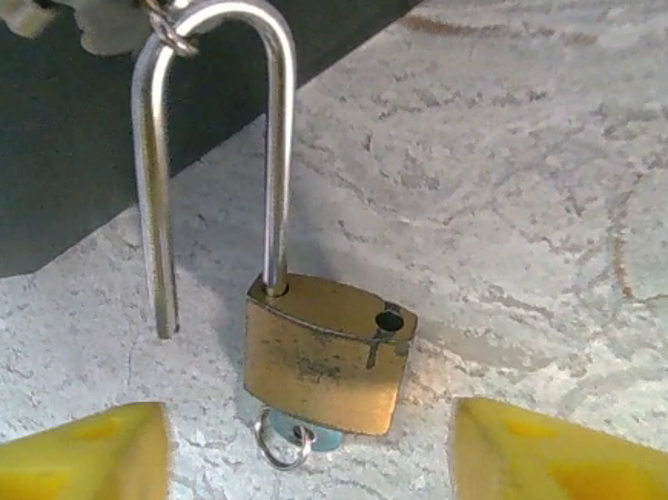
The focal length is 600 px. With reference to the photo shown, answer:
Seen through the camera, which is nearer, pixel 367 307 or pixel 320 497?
pixel 367 307

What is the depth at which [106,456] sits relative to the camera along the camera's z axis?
0.239 ft

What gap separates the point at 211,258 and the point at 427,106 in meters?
0.06

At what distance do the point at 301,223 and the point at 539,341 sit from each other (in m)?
0.05

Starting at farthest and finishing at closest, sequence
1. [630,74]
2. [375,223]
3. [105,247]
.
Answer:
[105,247] → [375,223] → [630,74]

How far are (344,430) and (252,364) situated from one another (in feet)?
0.07

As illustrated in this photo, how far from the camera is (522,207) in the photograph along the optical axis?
10.8cm

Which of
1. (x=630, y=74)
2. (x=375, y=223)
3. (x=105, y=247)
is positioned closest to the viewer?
(x=630, y=74)

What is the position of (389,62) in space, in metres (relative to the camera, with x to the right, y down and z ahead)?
(0.011, -0.036, 0.115)

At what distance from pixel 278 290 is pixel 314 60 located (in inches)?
1.72

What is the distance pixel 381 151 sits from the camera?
11.7 cm

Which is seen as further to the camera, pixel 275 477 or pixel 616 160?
pixel 275 477

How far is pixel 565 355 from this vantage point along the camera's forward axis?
10.8 centimetres

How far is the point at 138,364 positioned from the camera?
0.487 ft

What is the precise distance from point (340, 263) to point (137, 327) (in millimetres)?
58

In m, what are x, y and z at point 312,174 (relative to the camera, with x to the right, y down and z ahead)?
(-0.005, -0.016, 0.124)

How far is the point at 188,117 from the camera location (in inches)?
4.27

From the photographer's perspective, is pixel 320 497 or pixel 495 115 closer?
pixel 495 115

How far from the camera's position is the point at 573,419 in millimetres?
108

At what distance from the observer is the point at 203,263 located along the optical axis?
137 millimetres

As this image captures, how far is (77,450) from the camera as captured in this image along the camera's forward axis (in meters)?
0.07

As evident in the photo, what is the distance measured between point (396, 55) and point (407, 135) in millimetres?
16

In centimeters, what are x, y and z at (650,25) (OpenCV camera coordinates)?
(5.0, -3.6, 9.7)
